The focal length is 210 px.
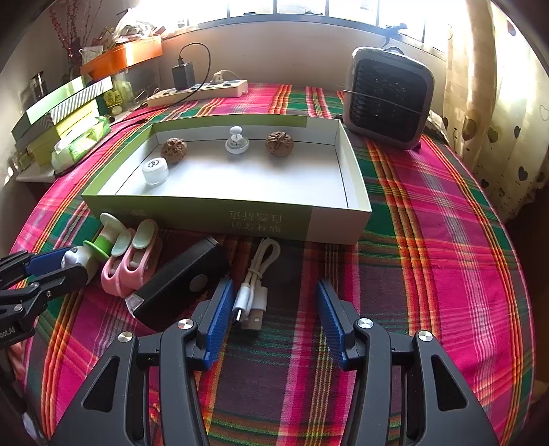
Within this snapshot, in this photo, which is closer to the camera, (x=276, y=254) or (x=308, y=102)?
(x=276, y=254)

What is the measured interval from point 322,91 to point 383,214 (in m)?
0.419

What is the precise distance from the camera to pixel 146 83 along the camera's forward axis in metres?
0.453

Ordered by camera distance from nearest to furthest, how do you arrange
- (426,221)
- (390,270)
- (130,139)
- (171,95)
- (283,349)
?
(283,349) < (390,270) < (426,221) < (130,139) < (171,95)

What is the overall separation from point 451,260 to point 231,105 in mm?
389

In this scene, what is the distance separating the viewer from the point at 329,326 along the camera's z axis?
88 millimetres

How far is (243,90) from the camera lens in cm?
39.3

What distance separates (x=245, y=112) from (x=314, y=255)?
27.1 centimetres

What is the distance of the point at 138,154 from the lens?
210 millimetres

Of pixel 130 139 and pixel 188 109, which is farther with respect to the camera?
pixel 188 109

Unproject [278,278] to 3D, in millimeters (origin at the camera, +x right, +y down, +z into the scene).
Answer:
(4, 30, 132)

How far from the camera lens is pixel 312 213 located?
0.123m

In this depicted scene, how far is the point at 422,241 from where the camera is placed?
0.483 ft

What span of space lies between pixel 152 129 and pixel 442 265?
0.354 meters

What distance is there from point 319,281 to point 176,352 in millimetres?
82

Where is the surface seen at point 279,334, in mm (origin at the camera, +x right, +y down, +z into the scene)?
(4, 59, 109)

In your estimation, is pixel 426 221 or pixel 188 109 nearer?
pixel 426 221

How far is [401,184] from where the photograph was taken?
7.60 inches

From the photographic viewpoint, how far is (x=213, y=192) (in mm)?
180

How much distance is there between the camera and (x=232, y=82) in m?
0.389

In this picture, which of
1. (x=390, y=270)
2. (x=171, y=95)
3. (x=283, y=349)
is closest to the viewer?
(x=283, y=349)

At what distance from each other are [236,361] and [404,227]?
0.162 meters

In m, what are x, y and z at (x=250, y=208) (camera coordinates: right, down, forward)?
(-0.013, -0.013, 0.125)
